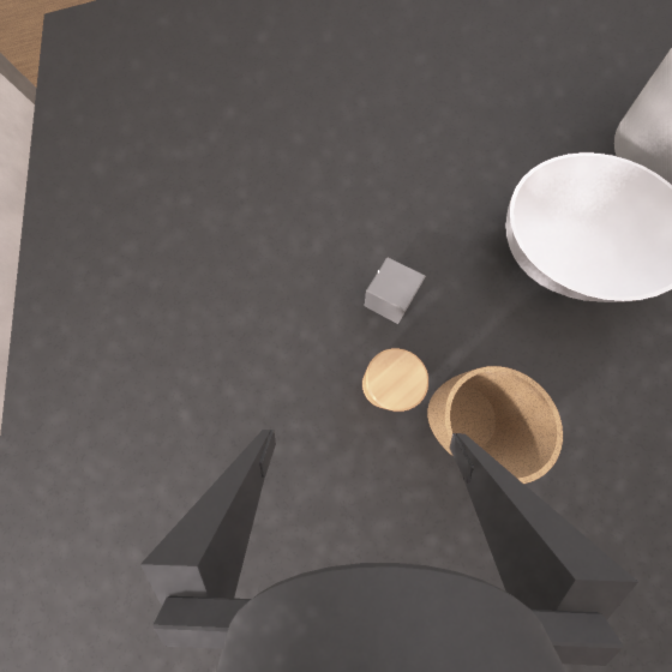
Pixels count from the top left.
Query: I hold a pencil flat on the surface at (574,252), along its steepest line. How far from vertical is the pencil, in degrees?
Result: 90
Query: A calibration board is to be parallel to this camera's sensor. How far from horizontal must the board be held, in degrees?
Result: 15
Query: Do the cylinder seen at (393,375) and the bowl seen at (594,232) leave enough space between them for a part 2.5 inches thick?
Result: yes
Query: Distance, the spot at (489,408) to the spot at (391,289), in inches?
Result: 5.1
